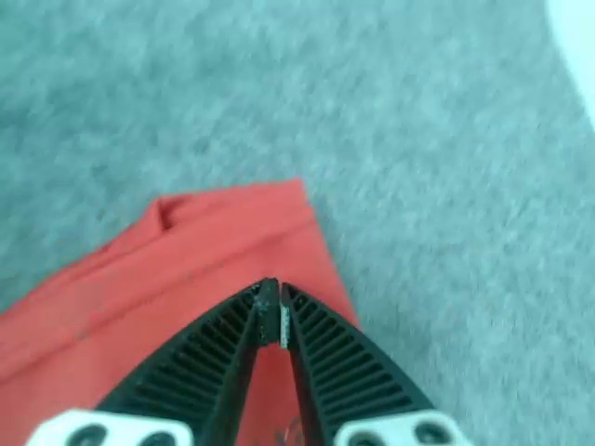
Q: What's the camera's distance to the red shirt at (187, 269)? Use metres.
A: about 0.152 m
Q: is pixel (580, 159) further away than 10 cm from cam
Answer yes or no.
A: yes
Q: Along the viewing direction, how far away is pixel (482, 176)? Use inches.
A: about 8.8 in
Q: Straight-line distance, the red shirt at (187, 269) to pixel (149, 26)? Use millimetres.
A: about 99 mm
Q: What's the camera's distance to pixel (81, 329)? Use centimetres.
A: about 13.8 cm
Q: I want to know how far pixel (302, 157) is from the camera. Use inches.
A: about 7.3 in
